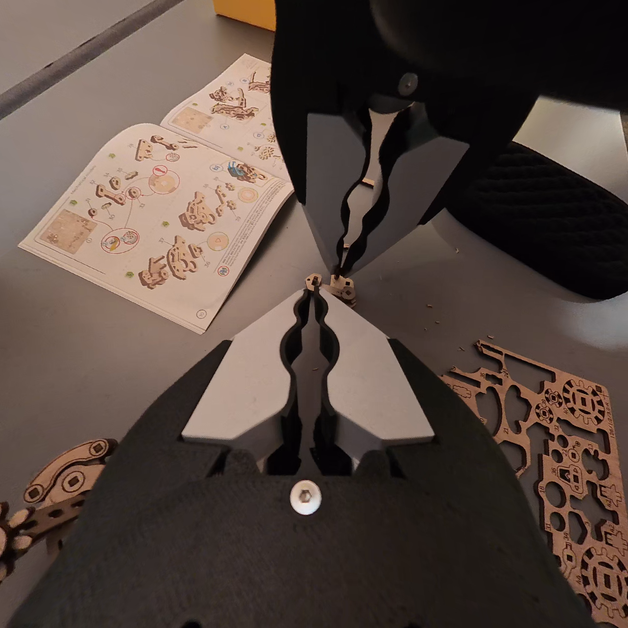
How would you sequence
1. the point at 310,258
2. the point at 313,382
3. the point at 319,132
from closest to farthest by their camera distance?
1. the point at 319,132
2. the point at 313,382
3. the point at 310,258

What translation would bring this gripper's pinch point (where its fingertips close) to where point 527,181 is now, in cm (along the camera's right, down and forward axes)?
(19.9, -10.8, 9.2)

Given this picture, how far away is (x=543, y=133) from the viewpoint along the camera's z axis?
0.313 meters

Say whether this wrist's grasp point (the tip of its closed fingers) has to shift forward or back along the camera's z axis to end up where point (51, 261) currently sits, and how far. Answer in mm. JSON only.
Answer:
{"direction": "forward", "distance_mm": 24}

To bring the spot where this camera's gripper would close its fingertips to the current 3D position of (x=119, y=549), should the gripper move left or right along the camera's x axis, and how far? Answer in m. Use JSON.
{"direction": "left", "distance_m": 0.032}

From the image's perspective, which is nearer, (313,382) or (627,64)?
(627,64)

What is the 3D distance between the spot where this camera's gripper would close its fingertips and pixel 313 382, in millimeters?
60

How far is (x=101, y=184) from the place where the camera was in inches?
7.63

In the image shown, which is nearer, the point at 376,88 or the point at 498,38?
the point at 498,38

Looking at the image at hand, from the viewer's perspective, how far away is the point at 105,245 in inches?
7.19

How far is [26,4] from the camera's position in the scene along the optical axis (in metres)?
0.285

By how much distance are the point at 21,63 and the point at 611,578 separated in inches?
23.15

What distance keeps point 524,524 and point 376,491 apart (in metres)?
0.028

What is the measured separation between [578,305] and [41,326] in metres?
0.393

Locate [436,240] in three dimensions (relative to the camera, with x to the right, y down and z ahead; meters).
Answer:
(0.107, -0.064, 0.229)

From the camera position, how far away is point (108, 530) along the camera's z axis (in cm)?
4.9

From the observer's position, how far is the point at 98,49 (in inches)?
10.64

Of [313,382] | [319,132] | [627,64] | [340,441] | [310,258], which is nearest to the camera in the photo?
[627,64]

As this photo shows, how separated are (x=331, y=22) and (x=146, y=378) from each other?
0.180 m

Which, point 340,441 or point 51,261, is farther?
point 51,261

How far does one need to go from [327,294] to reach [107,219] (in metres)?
0.176

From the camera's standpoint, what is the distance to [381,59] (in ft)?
0.264

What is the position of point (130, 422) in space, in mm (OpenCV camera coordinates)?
(-102, 61, 147)

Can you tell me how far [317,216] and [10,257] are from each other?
207 mm

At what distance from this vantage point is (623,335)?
8.39 inches

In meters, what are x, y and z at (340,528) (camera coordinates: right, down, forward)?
(0.005, 0.038, 0.046)

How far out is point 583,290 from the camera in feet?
0.724
